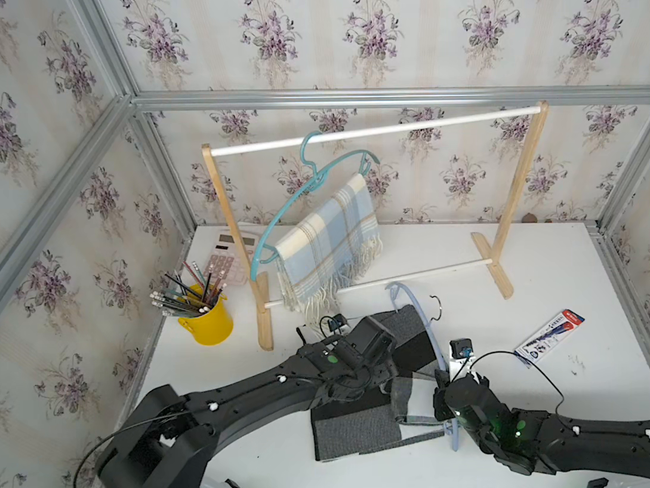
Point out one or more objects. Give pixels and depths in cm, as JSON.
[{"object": "blue cream plaid scarf", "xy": [333, 252], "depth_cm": 91.5}, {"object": "red white blister package", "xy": [567, 321], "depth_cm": 101.0}, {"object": "yellow pen cup", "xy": [213, 327], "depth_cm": 92.6}, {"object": "wooden clothes rack", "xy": [496, 262], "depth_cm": 112.9}]
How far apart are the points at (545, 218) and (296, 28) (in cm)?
82.8
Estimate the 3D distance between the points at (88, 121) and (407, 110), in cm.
66.5
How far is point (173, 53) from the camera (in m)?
0.911
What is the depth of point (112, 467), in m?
0.448
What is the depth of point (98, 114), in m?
0.882
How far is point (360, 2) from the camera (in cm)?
85.1
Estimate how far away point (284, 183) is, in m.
1.170
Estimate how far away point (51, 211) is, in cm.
71.3
